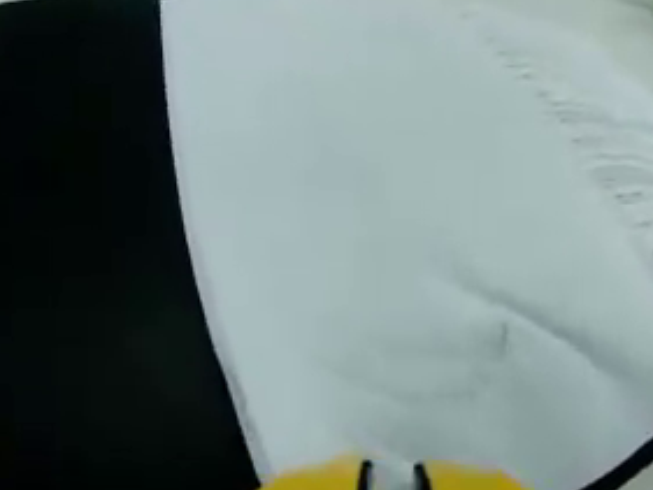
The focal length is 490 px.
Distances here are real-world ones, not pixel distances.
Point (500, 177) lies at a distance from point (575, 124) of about 9.4 centimetres.
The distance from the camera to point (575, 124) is 25.6 centimetres.
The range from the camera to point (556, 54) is 31.9 centimetres.
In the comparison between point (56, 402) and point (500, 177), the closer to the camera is point (56, 402).
